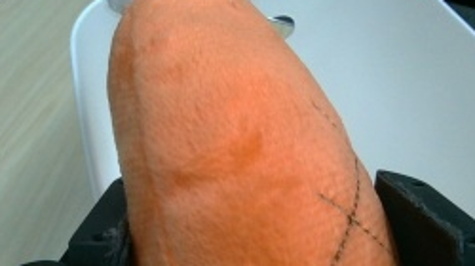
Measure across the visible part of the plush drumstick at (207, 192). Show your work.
Actual size ≈ 4.5 cm
Endpoints: (130, 217), (349, 147)
Size in pixels = √((349 − 130)² + (217 − 147)²) = 230 px
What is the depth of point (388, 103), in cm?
26.1
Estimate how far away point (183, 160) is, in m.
0.072
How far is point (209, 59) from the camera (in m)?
0.076
